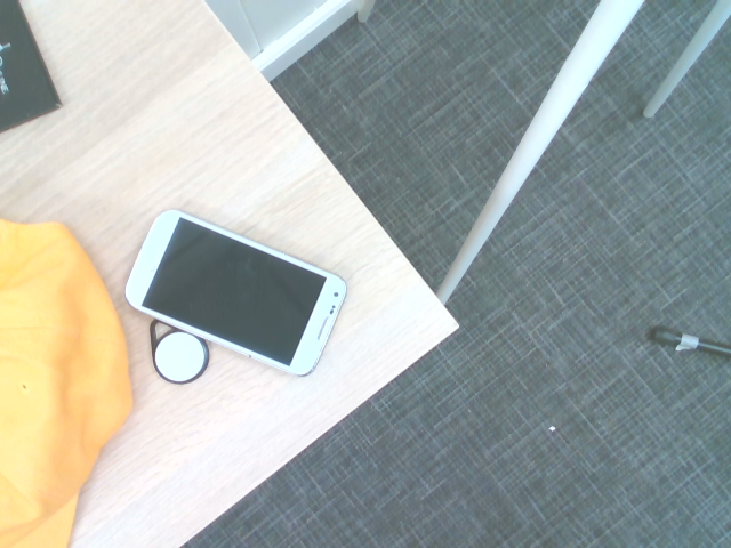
> Does the small round white tag located at column 179, row 355 have a width larger than 9 centimeters?
No
> Does the white phone located at column 238, row 291 have a width larger than 2.8 centimeters?
Yes
> How long is the white phone located at column 238, row 291 from one end to the other? In centimeters, please.
~12.8 centimeters
> Depth to the white phone located at column 238, row 291, please. In centimeters, please.
~43.0 centimeters
